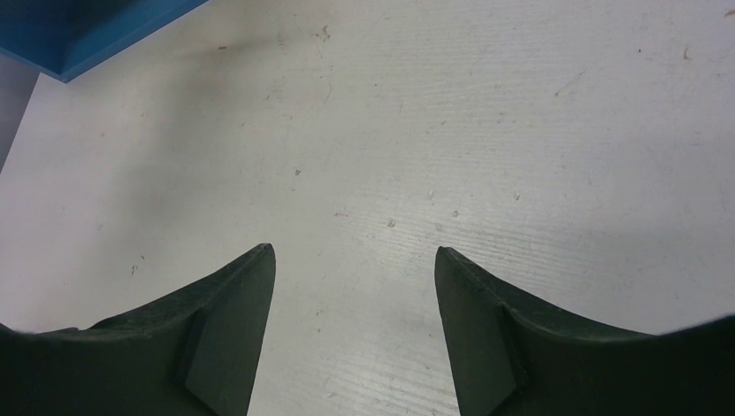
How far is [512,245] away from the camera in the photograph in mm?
224

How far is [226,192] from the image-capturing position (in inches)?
13.19

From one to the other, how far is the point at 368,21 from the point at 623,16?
7.05 inches

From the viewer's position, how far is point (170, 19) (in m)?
0.443

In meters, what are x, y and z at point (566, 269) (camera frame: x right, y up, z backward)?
(0.108, -0.033, -0.209)

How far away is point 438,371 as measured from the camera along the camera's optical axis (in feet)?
0.734

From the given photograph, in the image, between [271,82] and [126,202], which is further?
[126,202]

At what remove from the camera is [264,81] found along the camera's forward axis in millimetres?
349

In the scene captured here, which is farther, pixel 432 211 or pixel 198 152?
pixel 198 152

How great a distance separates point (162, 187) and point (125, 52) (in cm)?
22.7

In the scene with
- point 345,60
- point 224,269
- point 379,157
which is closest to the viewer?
point 224,269

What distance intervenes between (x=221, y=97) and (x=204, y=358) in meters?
0.337

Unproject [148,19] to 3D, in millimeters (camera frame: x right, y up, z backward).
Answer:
(-263, 225, -450)

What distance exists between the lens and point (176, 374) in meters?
0.070

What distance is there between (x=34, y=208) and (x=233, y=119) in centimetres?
33.8

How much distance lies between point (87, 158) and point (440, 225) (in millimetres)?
443

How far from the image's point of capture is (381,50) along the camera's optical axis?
30.1 cm

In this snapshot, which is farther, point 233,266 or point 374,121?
point 374,121

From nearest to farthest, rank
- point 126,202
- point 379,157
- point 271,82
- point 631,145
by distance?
point 631,145 → point 379,157 → point 271,82 → point 126,202

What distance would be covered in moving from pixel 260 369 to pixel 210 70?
0.294 m

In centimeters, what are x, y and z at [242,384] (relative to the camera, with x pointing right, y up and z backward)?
(-3.6, -5.1, -11.0)

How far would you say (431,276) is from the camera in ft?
0.787

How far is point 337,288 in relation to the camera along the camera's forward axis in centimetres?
26.5
